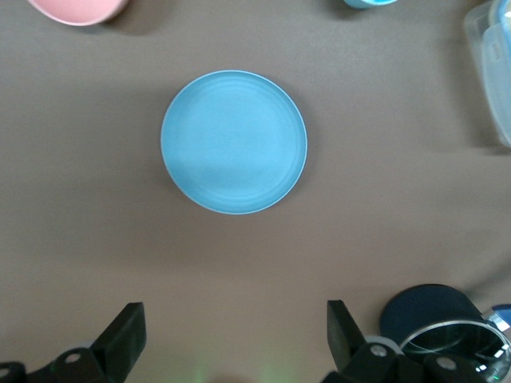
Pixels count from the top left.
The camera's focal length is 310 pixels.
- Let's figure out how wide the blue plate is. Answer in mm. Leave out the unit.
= 206
